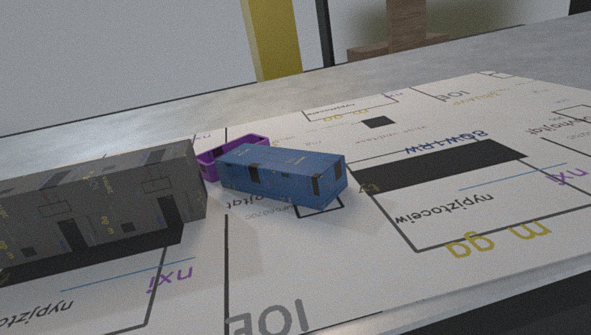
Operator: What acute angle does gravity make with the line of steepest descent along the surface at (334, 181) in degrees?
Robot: 0
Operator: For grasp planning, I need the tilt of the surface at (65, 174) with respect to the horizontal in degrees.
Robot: 0
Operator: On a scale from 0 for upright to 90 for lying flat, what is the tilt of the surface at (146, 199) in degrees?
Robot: 0
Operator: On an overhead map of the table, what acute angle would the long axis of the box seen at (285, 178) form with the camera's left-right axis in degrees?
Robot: 36
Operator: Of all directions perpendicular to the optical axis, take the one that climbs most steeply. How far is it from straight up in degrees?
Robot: 25
